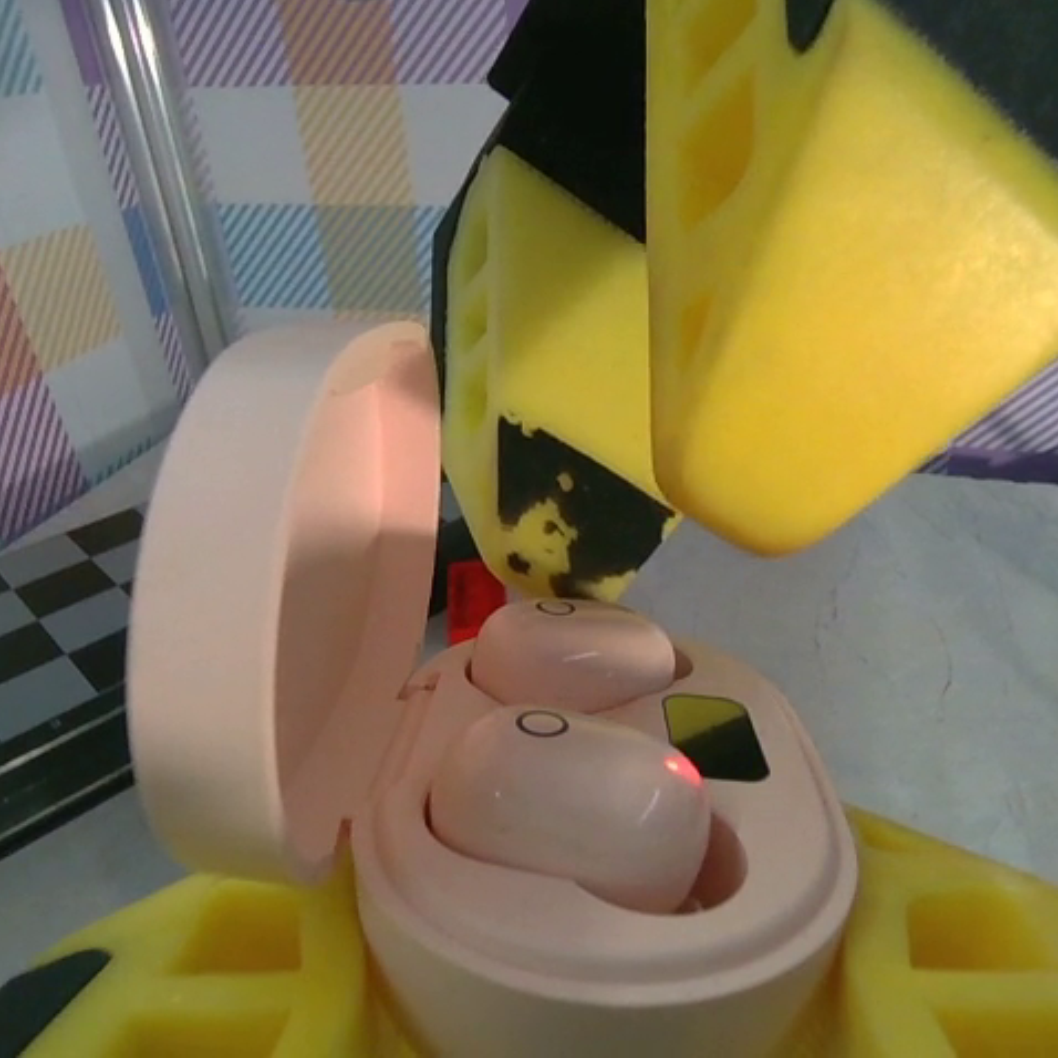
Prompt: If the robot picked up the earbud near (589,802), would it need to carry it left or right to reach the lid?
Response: left

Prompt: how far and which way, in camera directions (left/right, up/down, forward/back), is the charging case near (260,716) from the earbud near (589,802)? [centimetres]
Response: 1.9 left, 0.8 up, 0.9 back

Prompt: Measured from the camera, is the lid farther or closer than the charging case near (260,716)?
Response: farther

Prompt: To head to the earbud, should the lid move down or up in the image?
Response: down

